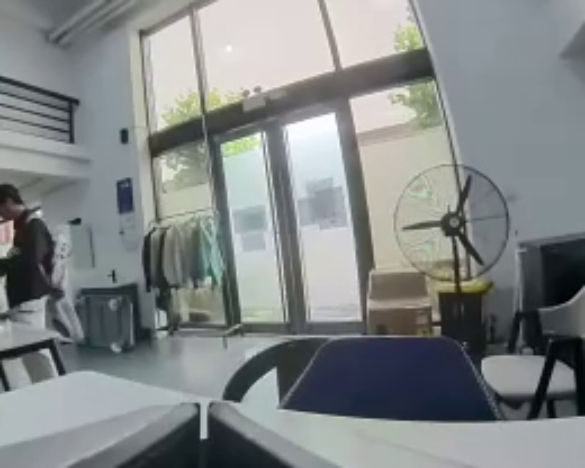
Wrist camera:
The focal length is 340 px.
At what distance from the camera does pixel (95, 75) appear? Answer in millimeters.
4299 mm

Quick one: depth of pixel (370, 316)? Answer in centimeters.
270.5 cm

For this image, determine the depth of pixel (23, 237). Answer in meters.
1.869 m

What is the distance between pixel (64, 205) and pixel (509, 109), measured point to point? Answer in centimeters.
574.0 cm

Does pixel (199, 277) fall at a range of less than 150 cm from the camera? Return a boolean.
False

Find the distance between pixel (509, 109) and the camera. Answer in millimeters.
2808 mm

